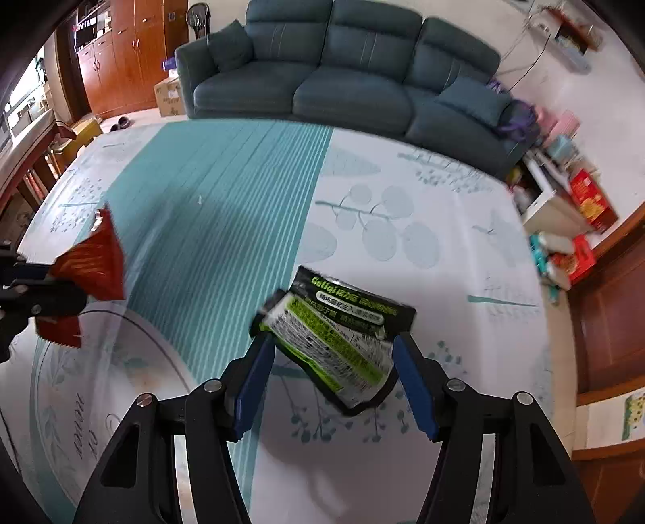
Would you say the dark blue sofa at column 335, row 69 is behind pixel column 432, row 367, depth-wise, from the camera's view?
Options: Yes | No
Yes

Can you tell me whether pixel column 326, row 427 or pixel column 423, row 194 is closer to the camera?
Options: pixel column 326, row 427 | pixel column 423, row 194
pixel column 326, row 427

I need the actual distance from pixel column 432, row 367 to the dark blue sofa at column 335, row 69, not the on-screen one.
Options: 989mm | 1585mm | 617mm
1585mm

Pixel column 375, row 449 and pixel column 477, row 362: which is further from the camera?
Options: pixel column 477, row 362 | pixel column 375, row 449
pixel column 477, row 362

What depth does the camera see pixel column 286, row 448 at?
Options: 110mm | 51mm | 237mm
110mm

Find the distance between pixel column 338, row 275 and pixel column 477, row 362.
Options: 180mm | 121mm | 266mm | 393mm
121mm

